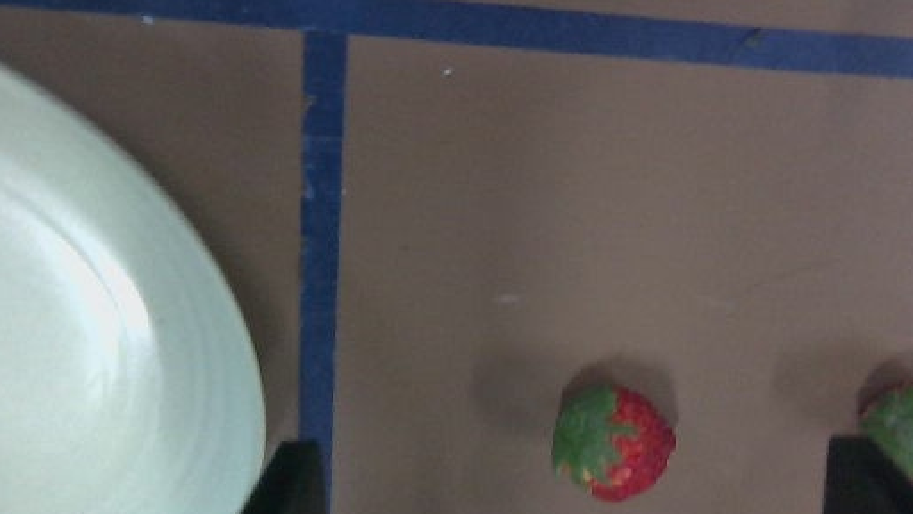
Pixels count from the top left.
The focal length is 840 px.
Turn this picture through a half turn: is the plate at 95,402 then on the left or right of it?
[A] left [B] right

B

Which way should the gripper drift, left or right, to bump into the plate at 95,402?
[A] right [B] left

B

